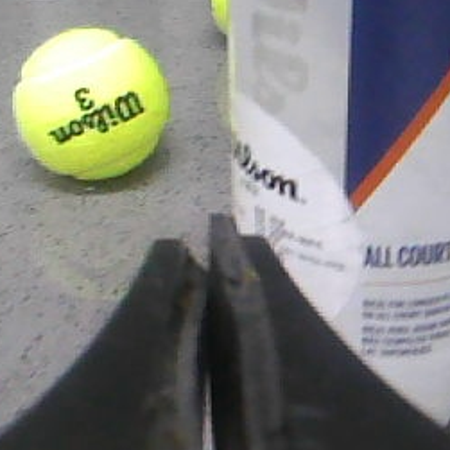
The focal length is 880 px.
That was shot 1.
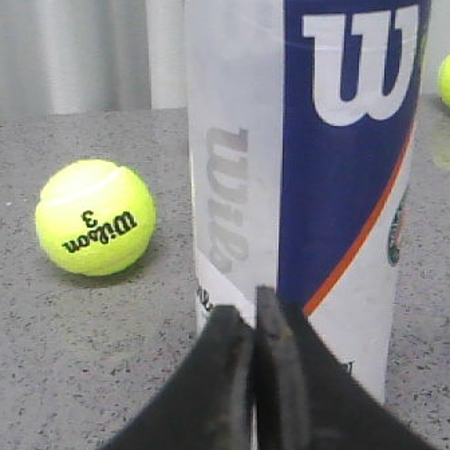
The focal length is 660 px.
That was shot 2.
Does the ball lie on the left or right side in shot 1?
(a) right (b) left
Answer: b
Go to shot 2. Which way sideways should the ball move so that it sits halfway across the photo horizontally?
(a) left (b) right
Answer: b
